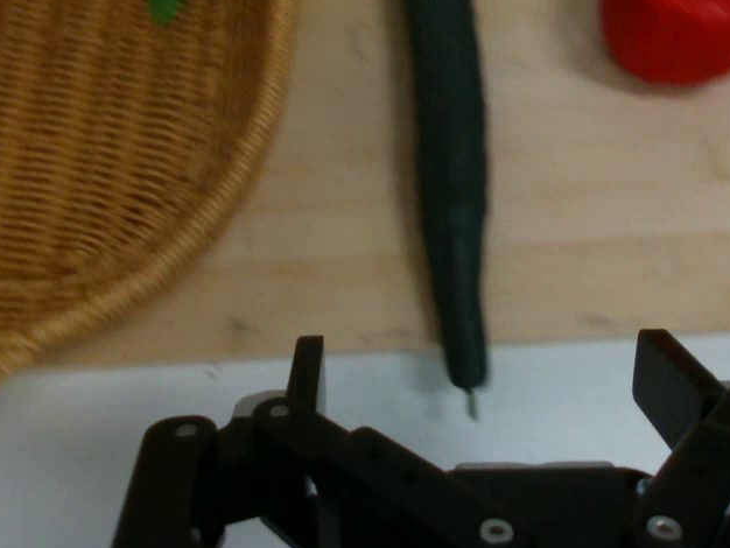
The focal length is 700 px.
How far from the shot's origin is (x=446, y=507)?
0.099 m

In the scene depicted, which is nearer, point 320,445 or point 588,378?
point 320,445

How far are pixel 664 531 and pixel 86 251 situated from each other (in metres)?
0.296

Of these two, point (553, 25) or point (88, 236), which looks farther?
point (553, 25)

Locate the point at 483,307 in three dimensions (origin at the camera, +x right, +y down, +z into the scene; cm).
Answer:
(5.1, 1.4, 30.4)

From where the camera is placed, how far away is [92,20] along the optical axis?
364 millimetres

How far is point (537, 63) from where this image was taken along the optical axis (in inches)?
14.39

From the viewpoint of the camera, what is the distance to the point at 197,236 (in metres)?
0.271

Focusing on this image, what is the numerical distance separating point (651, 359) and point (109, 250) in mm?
250

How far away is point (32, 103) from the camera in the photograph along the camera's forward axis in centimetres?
35.2

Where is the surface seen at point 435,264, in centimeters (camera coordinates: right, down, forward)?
(3.1, -0.4, 30.6)

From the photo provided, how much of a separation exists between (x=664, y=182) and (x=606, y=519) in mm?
277

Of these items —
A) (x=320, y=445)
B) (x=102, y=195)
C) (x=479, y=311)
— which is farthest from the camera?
(x=102, y=195)

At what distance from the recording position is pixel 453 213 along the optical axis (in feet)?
1.018

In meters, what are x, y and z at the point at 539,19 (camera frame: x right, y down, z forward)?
(0.091, -0.134, 0.373)

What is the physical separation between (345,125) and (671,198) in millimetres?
162

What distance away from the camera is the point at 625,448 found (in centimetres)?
31.5

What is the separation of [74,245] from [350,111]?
14.9 cm

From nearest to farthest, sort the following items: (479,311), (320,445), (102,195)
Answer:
(320,445)
(479,311)
(102,195)

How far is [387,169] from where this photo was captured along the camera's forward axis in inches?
13.74

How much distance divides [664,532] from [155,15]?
34.7 centimetres

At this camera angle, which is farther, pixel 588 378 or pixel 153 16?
pixel 153 16

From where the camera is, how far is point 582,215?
34.1 cm
